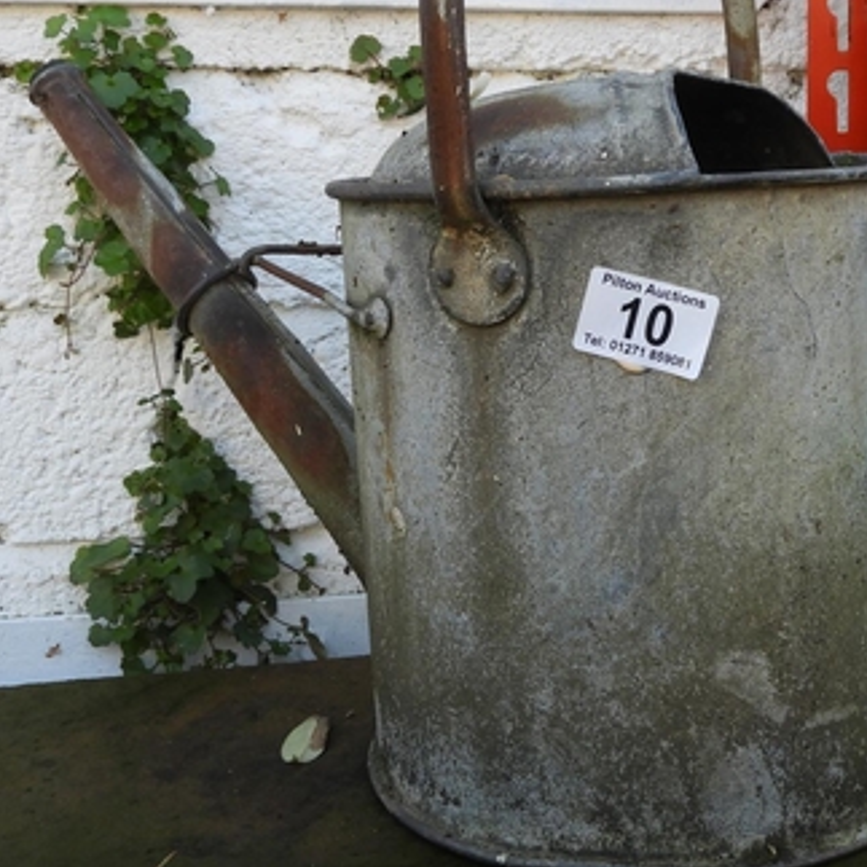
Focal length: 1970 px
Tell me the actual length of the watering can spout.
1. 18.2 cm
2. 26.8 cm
2

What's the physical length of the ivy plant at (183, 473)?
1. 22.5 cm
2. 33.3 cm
2

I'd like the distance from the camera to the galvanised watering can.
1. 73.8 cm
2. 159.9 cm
1

